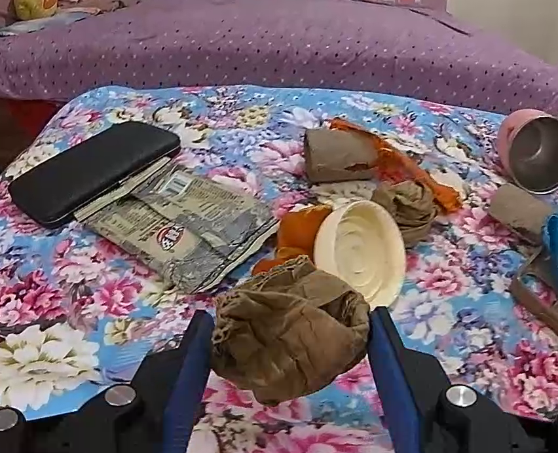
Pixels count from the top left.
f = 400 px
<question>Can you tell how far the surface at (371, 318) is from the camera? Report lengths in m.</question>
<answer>about 0.113 m</answer>
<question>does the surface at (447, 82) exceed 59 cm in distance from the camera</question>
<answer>yes</answer>
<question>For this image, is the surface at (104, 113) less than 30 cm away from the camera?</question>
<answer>no</answer>
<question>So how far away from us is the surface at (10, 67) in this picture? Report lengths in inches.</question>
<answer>about 38.9 in</answer>
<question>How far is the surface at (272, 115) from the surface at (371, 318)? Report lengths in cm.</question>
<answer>about 34.7 cm</answer>
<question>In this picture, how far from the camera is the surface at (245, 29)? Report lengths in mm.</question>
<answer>about 1024 mm</answer>
